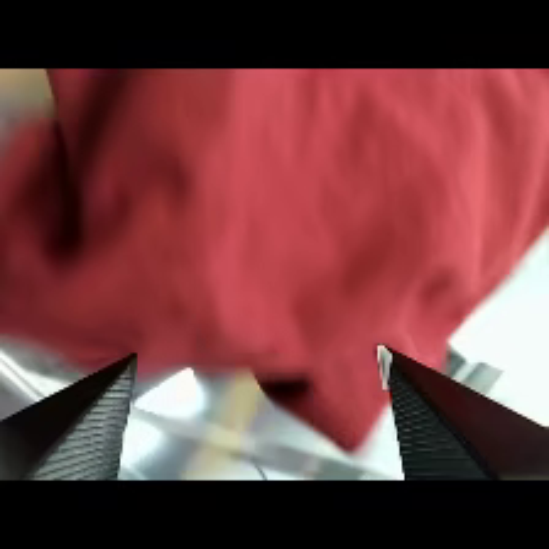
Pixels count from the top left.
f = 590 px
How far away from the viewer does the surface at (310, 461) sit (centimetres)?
Approximately 38.5 centimeters
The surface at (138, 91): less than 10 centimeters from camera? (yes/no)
No
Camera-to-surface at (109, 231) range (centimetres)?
Approximately 22.9 centimeters
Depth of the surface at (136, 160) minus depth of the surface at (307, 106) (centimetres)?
Approximately -5.8 centimeters
